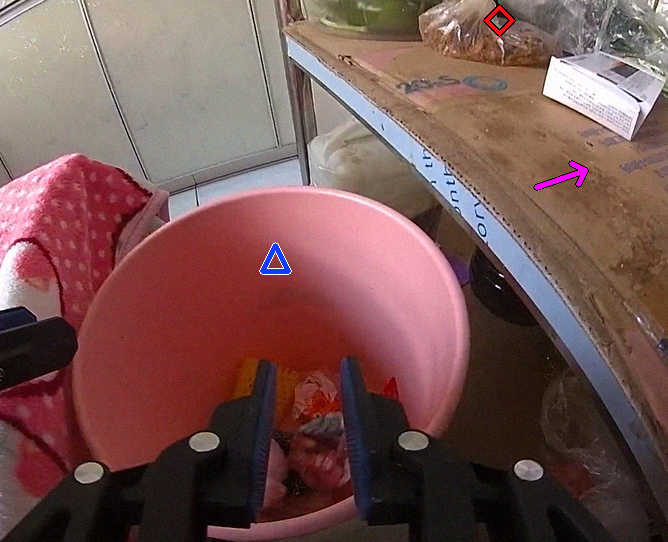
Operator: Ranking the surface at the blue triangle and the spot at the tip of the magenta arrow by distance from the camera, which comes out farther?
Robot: the surface at the blue triangle
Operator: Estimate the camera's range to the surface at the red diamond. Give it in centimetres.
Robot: 25.6 cm
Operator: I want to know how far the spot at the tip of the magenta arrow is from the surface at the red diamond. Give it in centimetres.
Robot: 19.6 cm
